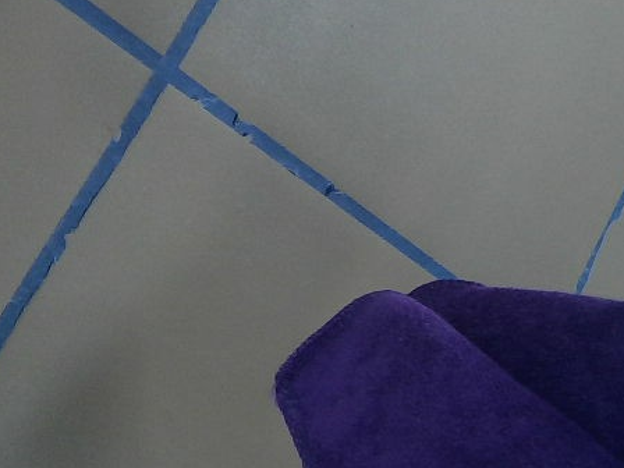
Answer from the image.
Query: Please tell me the depth of the spot at pixel 209,178 as seen from the camera.
A) 70.1 cm
B) 37.3 cm
Result: B)
Query: Give me the range from the camera to the spot at pixel 394,245.
A) 45.2 cm
B) 181.4 cm
C) 90.5 cm
D) 22.5 cm
Result: A)
Query: For this image, determine the depth of the spot at pixel 109,81.
A) 22.0 cm
B) 33.5 cm
Result: B)
Query: Work out how far the spot at pixel 211,178 is from the camera's viewpoint.
A) 37.3 cm
B) 81.8 cm
C) 17.0 cm
Result: A)
Query: Judge whether the spot at pixel 511,283 lies more than 110 cm away from the camera.
A) Yes
B) No
Result: B)
